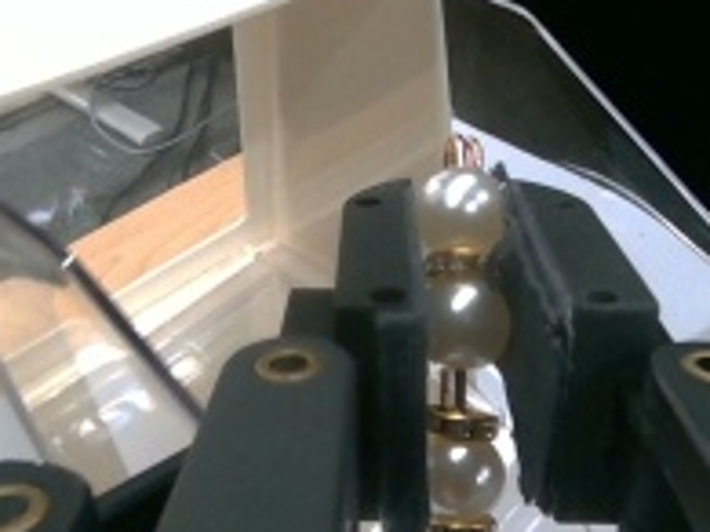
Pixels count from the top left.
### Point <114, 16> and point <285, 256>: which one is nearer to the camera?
point <114, 16>

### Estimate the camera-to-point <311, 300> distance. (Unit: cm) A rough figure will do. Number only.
10

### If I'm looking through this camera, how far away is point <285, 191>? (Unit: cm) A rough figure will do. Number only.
28

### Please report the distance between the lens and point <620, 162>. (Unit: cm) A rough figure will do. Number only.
19

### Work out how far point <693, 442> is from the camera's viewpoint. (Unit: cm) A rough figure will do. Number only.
7

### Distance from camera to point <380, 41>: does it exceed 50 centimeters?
No.

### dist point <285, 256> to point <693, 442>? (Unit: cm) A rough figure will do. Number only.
23

